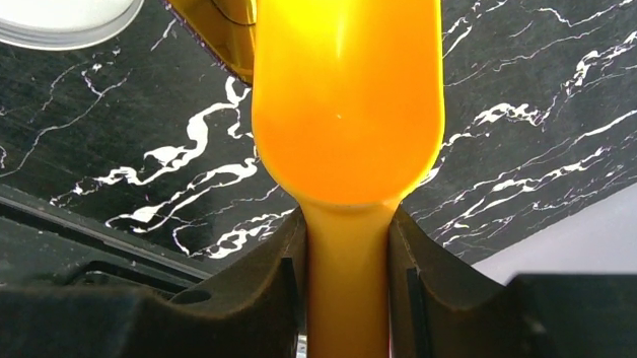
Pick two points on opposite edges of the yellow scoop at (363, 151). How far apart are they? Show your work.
Real span: about 5.2 cm
Edge pixels: (259, 151), (437, 151)
Span in pixels = 437 - 259 = 178 px
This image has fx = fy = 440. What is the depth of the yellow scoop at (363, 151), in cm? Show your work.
Distance = focal length * real span / span in pixels = 440 * 5.2 / 178 = 12.9 cm
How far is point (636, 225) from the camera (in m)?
0.488
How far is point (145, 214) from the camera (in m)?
0.303
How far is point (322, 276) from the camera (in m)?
0.120
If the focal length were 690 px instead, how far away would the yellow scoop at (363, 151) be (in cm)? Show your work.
Distance = focal length * real span / span in pixels = 690 * 5.2 / 178 = 20.2 cm
